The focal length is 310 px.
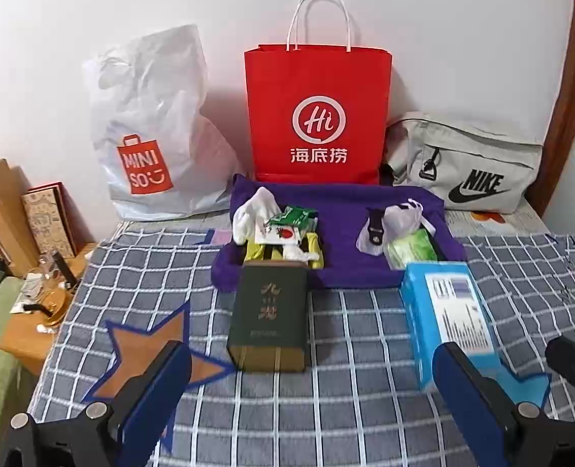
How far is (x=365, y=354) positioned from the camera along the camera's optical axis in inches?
13.22

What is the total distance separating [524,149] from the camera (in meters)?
0.486

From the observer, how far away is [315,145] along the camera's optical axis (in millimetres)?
512

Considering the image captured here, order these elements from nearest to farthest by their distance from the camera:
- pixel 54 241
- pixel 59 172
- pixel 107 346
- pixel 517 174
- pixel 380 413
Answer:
pixel 380 413
pixel 107 346
pixel 517 174
pixel 59 172
pixel 54 241

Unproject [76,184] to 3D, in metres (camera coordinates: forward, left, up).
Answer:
(0.683, 0.558, 0.141)

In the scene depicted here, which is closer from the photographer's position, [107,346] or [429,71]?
[107,346]

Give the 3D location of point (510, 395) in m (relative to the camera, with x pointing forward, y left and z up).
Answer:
(0.265, -0.265, -0.191)

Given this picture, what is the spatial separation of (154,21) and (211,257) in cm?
47.1

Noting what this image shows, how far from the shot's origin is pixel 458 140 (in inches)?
19.21

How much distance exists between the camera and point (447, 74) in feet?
1.707

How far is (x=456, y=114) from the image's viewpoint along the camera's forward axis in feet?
1.880

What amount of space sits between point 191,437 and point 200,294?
0.196 m

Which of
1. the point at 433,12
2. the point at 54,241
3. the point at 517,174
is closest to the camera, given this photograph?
the point at 433,12

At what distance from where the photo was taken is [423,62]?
0.512m

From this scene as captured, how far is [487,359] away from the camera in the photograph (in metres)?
0.259

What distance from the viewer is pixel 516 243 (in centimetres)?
47.7

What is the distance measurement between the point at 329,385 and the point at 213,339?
0.489ft

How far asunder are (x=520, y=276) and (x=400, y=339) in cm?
26.9

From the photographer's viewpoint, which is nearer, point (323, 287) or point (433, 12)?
point (323, 287)

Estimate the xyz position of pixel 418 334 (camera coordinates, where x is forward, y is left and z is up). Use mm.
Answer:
(311, -145, -111)

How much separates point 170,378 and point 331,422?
0.816 feet

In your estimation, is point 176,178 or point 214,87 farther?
point 214,87

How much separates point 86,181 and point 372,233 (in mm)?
699
